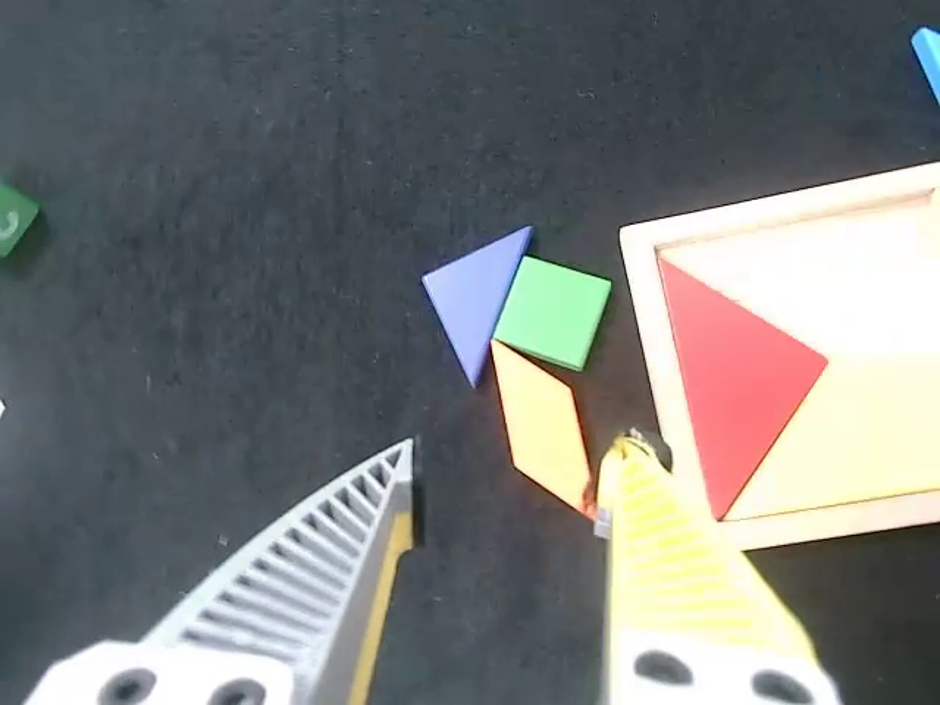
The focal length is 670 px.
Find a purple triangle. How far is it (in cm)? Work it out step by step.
Pixel: (479, 293)
Edge pixels: (423, 277), (503, 306)
Apparent size = √((503 - 423)² + (306 - 277)²) = 85 px
Physical size ≈ 3.4 cm
Distance from the camera = focal length × physical size / apparent size = 670 × 3.4 / 85 = 26.8 cm
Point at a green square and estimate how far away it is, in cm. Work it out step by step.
Pixel: (554, 312)
Edge pixels: (536, 357), (568, 267)
Apparent size = √((568 - 536)² + (357 - 267)²) = 96 px
Physical size ≈ 3.6 cm
Distance from the camera = focal length × physical size / apparent size = 670 × 3.6 / 96 = 25.1 cm
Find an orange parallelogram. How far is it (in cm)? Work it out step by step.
Pixel: (541, 423)
Edge pixels: (507, 435), (577, 419)
Apparent size = √((577 - 507)² + (435 - 419)²) = 72 px
Physical size ≈ 2.5 cm
Distance from the camera = focal length × physical size / apparent size = 670 × 2.5 / 72 = 23.3 cm
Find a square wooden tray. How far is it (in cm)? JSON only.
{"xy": [641, 293], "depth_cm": 24.5}
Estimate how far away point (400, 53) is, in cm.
29.2
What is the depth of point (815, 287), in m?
0.235
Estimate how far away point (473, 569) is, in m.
0.238
